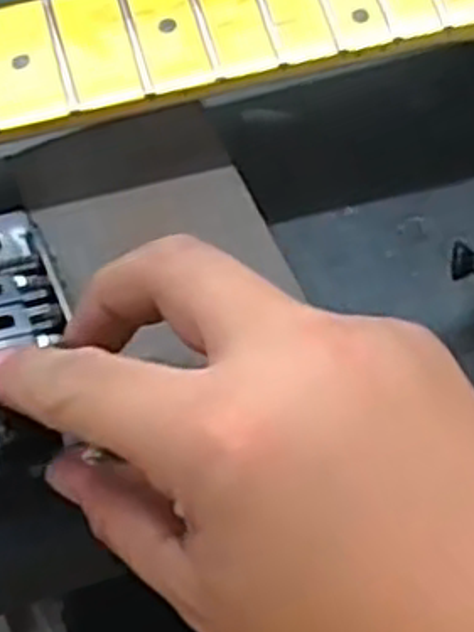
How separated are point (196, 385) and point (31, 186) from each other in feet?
0.448

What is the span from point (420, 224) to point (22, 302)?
0.473ft

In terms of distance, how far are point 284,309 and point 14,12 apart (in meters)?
0.159

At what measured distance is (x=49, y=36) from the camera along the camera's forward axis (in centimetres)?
33.2

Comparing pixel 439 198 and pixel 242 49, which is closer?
pixel 242 49

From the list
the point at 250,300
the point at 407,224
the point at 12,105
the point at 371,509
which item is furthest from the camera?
the point at 407,224

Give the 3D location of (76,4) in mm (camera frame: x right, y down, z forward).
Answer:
(-53, -104, 337)

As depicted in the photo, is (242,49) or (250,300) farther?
(242,49)

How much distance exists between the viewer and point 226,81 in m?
0.324

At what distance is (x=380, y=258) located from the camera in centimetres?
35.9

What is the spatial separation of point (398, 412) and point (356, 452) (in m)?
0.017

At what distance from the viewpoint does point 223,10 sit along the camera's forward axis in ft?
1.098

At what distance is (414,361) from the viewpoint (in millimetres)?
250

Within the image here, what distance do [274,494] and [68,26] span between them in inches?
7.37

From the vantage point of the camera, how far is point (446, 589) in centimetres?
23.3

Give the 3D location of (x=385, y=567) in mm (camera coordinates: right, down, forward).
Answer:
(35, 58, 230)

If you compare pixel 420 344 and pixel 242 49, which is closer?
pixel 420 344

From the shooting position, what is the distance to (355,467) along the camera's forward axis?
22.4 cm

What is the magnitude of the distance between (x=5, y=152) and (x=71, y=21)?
0.050m

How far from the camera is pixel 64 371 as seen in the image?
0.256 m

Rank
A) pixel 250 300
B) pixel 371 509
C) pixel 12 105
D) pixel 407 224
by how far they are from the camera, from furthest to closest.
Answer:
pixel 407 224 → pixel 12 105 → pixel 250 300 → pixel 371 509

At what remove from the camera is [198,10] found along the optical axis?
13.19 inches

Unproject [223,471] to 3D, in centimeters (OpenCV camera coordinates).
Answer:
(-0.3, 3.4, 22.0)
